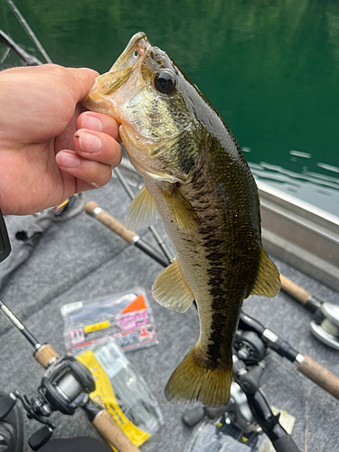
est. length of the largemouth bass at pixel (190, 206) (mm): 311
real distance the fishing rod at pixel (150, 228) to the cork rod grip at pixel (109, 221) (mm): 86
